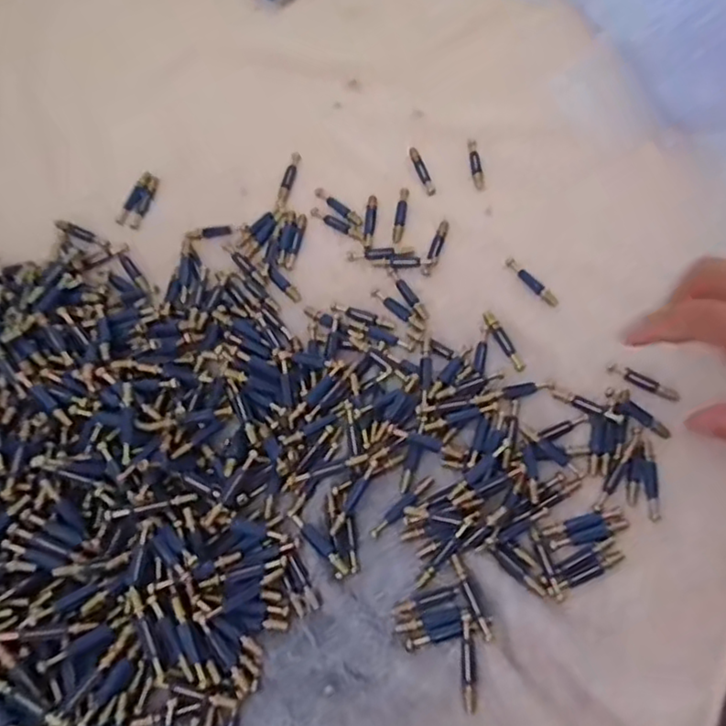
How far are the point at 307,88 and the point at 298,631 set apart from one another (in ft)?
1.16

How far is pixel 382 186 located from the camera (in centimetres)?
42.5

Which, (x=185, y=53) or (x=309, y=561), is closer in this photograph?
(x=309, y=561)

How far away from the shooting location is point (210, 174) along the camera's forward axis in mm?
450

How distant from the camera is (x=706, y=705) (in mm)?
277

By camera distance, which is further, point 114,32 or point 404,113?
point 114,32

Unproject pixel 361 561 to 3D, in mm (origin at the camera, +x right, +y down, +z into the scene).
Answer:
(1, 94, 330)

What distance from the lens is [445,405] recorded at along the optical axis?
349 mm

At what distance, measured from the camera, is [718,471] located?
0.32 metres

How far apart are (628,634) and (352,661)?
0.12 m

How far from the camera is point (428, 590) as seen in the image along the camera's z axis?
0.32m

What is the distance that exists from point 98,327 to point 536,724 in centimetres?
29.9

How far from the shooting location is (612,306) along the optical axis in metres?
0.37

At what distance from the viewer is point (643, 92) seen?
412 mm

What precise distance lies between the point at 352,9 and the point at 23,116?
0.25 meters

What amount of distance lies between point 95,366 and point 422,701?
23.1cm

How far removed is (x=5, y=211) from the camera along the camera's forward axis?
45.7cm

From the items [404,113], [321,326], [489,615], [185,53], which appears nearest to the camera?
[489,615]

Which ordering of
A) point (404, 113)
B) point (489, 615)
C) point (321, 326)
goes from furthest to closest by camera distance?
point (404, 113) > point (321, 326) > point (489, 615)

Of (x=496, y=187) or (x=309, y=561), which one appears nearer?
(x=309, y=561)

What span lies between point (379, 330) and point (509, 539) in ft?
0.44

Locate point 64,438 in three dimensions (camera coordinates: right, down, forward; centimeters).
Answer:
(-14.8, 3.7, 37.0)

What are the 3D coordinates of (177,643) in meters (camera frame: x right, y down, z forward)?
(-0.078, 0.121, 0.316)
